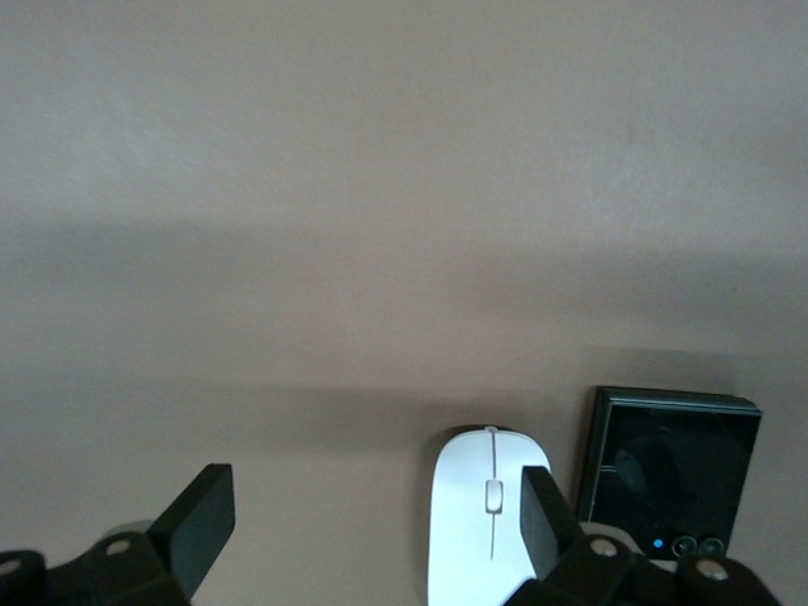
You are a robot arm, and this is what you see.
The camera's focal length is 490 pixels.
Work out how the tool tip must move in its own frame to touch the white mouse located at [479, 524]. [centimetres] Go 4.3 cm to the right, 4.2 cm down and 5.5 cm forward.
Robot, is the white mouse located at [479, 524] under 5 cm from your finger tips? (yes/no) no
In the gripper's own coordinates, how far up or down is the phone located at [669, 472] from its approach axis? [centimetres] The TCP, moving up or down in the end effector's frame to center on the phone located at [669, 472], needs to go 2.1 cm down.
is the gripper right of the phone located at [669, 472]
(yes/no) no
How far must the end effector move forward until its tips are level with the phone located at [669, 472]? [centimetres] 6.4 cm in the pointing direction.
